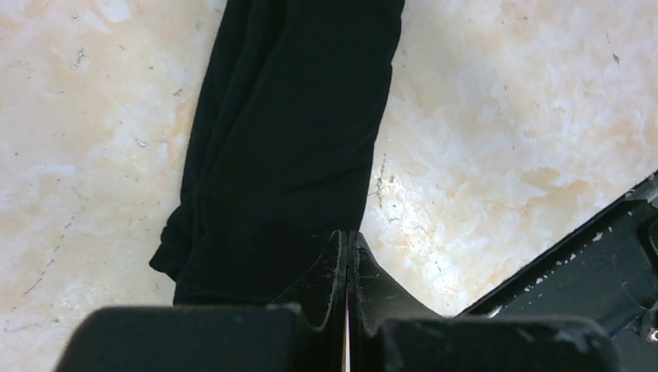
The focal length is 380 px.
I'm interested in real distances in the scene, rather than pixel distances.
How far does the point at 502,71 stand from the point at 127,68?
22.2 cm

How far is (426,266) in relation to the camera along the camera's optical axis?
22.5 cm

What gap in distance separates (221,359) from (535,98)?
268mm

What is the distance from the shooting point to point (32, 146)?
193 mm

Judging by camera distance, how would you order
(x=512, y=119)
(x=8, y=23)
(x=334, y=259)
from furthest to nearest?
1. (x=512, y=119)
2. (x=8, y=23)
3. (x=334, y=259)

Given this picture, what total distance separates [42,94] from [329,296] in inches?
7.68

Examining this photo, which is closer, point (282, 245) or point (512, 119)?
point (282, 245)

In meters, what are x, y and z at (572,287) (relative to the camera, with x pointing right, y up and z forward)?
(0.162, -0.067, 0.239)

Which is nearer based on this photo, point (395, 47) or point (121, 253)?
point (121, 253)

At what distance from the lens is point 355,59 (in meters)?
0.21

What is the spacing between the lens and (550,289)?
0.776 feet

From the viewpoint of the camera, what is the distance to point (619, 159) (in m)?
0.25

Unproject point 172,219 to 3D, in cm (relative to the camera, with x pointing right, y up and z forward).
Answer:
(-8.0, -1.7, 19.5)

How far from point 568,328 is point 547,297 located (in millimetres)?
246

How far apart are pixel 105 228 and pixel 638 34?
369 millimetres

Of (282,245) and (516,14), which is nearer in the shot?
(282,245)

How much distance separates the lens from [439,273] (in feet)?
0.74

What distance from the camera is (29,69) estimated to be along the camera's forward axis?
19.5 cm

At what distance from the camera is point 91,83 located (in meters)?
0.20

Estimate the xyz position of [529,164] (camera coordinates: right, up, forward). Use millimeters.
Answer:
(132, 14, 240)

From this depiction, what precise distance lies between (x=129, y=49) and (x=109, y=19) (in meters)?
0.02

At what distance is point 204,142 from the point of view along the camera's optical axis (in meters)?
0.20

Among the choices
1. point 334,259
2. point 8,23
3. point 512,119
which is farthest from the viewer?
point 512,119
